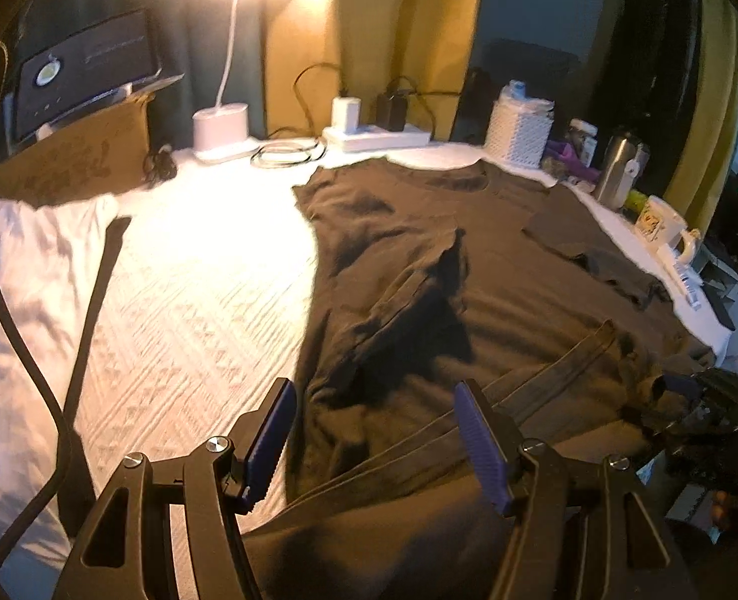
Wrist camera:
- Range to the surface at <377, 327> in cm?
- Maybe 17.7 cm.
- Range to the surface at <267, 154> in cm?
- Maybe 41.2 cm.
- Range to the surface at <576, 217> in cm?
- Maybe 35.8 cm.
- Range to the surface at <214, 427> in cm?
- Maybe 14.7 cm.
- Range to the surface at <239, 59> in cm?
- Maybe 33.0 cm.
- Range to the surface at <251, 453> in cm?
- Maybe 7.2 cm.
